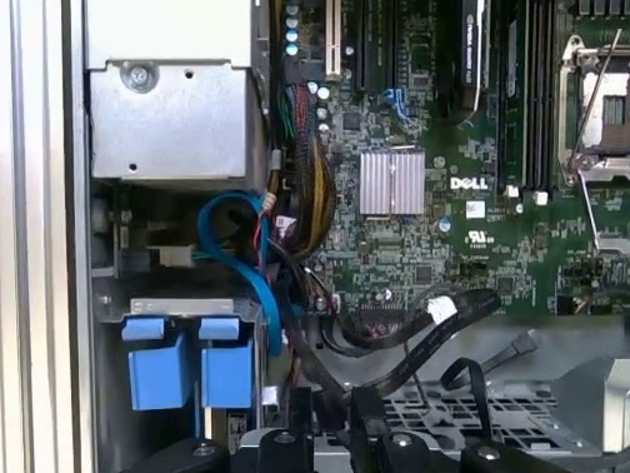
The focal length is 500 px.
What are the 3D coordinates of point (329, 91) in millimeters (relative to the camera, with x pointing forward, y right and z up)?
(337, 9, 97)

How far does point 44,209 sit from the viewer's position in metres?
0.358

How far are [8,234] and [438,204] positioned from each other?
315mm

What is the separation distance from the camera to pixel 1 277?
35.7cm

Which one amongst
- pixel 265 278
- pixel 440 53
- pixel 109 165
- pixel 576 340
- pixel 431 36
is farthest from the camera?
pixel 576 340

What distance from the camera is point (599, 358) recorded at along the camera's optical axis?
11.20 inches

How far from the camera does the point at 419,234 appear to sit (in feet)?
1.139

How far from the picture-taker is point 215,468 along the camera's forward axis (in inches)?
4.00

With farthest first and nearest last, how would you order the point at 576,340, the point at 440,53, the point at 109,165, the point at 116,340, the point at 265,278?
the point at 576,340, the point at 440,53, the point at 265,278, the point at 116,340, the point at 109,165

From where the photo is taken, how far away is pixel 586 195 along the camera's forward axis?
0.337 m

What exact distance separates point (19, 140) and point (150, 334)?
242 millimetres

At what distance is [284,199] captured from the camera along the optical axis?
33.8 cm

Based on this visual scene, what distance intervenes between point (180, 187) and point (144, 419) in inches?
5.33

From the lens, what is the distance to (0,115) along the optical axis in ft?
1.163

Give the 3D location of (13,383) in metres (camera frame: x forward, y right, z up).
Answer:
(0.360, -0.230, -0.112)

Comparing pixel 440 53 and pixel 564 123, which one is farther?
pixel 564 123

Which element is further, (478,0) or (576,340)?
(576,340)

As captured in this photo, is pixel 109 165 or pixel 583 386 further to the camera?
pixel 583 386

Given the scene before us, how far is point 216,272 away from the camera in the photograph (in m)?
0.278

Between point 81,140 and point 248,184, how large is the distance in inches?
2.80

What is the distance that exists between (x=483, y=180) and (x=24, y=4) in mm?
354

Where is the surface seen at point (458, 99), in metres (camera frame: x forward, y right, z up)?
(0.283, 0.080, 0.077)

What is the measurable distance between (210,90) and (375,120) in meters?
0.169
